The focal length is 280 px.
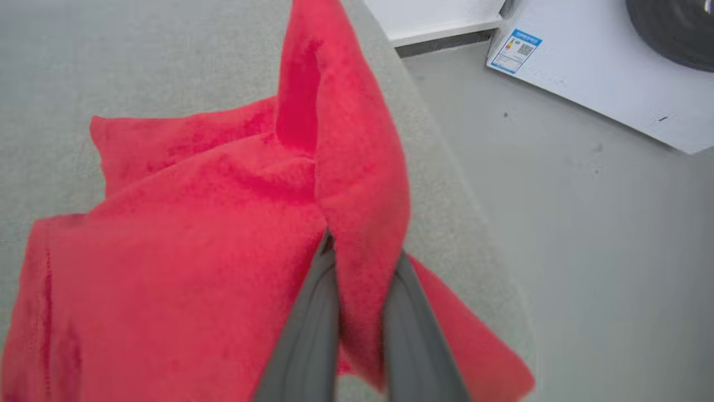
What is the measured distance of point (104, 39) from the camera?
0.696 feet

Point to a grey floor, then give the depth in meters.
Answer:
(585, 252), 0.640 meters

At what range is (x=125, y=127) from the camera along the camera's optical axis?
170 mm

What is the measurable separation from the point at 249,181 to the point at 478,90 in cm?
81.5

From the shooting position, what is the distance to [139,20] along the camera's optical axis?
225mm

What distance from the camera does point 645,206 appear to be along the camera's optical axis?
683 millimetres

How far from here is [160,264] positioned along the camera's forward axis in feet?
0.468

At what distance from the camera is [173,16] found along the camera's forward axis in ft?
0.761

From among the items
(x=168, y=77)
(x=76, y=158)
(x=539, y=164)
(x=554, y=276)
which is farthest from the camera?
(x=539, y=164)

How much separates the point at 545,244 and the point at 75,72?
0.829 meters

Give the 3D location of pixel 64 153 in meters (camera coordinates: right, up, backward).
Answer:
(-0.191, 0.028, -0.170)

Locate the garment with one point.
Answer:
(346, 167)

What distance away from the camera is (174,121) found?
17.3 centimetres

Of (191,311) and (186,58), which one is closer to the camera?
(191,311)

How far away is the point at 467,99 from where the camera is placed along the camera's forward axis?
2.562 feet

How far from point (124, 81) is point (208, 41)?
0.072 metres

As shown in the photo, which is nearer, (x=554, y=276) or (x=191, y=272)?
(x=191, y=272)

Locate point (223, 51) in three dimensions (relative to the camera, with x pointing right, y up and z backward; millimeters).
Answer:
(-110, 120, -223)

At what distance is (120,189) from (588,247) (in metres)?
0.870
